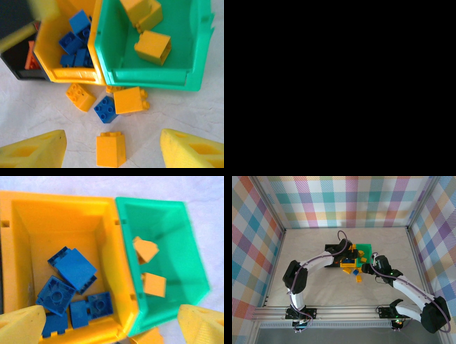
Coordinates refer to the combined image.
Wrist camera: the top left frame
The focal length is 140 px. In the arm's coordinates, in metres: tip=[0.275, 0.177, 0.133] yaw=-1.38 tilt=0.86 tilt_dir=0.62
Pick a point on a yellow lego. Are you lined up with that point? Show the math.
Yellow lego: at (111, 150)
Where the gripper would land if it went straight down: (148, 131)
Offset right in the picture ≈ -0.045 m
Offset up in the picture ≈ -0.024 m
Picture right, in the arm's axes = (cos(yaw), sin(yaw)) = (cos(-1.38), sin(-1.38)) = (0.190, -0.982)
Picture up, in the arm's axes = (-sin(yaw), cos(yaw)) = (0.982, 0.190)
Move = offset right * picture right + offset up * picture up = -0.045 * (0.190, -0.982) + (-0.024) * (0.982, 0.190) = (-0.032, 0.040) m
Goal = tip + move = (0.275, 0.177) + (-0.032, 0.040) = (0.243, 0.217) m
Distance to move = sqrt((-0.032)^2 + 0.040^2) = 0.051 m
Lined up (within 0.02 m)? 0.051 >= 0.02, so no
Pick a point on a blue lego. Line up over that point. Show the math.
Blue lego: at (105, 109)
Where the gripper would land if it went straight down: (148, 131)
Offset right in the picture ≈ -0.059 m
Offset up in the picture ≈ 0.032 m
Picture right, in the arm's axes = (cos(yaw), sin(yaw)) = (cos(-1.38), sin(-1.38)) = (0.190, -0.982)
Picture up, in the arm's axes = (-sin(yaw), cos(yaw)) = (0.982, 0.190)
Move = offset right * picture right + offset up * picture up = -0.059 * (0.190, -0.982) + 0.032 * (0.982, 0.190) = (0.020, 0.064) m
Goal = tip + move = (0.275, 0.177) + (0.020, 0.064) = (0.295, 0.241) m
Distance to move = sqrt(0.020^2 + 0.064^2) = 0.067 m
Lined up to begin with (within 0.02 m)? 0.067 >= 0.02, so no
